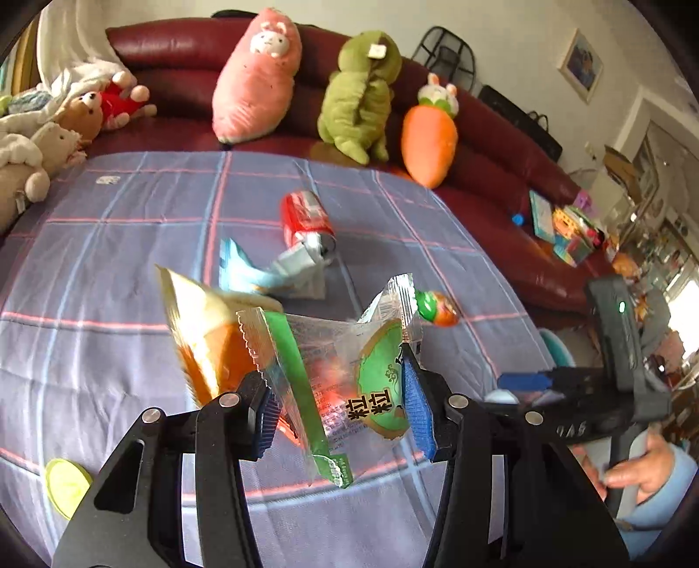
Where along the depth axis is the point at (522, 337), counting from the camera? (in centimeters) A rough figure will do. Along the camera's viewing axis, the point at (522, 337) is 38 cm out.
Where along the depth axis is the red can at (305, 218), counting from the camera? (in centimeters) A rough figure will do. Along the camera's viewing axis, the red can at (305, 218) is 30 cm out.
Where along the depth axis is the orange-and-yellow bag at (196, 323), counting from the camera? (in centimeters) A rough figure will do. Along the camera's viewing axis, the orange-and-yellow bag at (196, 323) is 15 cm out.
Where along the depth axis is the green label at (378, 371), counting from the camera? (in centimeters) A rough figure will do. Along the camera's viewing axis, the green label at (378, 371) is 11 cm out.
Where along the depth axis is the crumpled blue carton at (271, 275), counting from the camera? (in centimeters) A rough figure will do. Along the camera's viewing axis, the crumpled blue carton at (271, 275) is 22 cm out.
Where along the depth axis is the blue plaid tablecloth at (130, 244), counting from the camera? (in centimeters) A rough figure will do. Along the camera's viewing axis, the blue plaid tablecloth at (130, 244) is 25 cm out.
